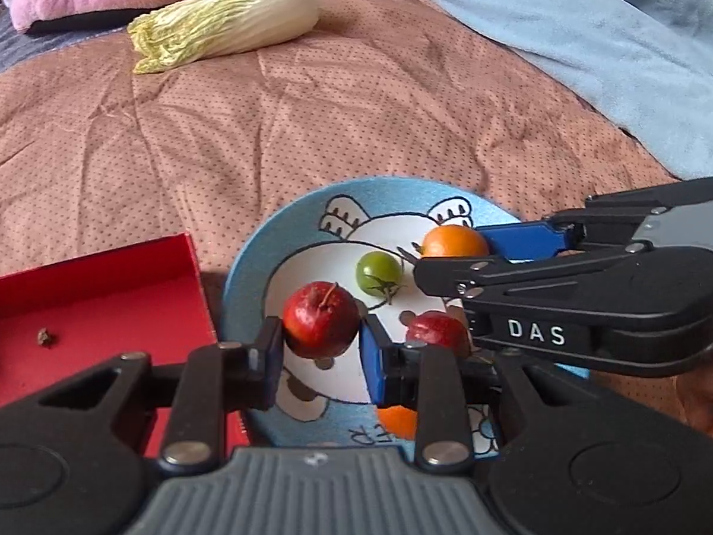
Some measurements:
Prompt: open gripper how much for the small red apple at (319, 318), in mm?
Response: About 25 mm.

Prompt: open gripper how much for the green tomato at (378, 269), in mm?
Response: About 27 mm.

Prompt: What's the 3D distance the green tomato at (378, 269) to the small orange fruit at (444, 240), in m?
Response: It's about 0.050 m.

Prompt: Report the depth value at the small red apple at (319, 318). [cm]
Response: Its depth is about 14.0 cm.

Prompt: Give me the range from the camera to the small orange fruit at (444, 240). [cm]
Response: Around 20.5 cm.

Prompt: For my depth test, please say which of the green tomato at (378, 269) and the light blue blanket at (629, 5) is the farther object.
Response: The light blue blanket is further away.

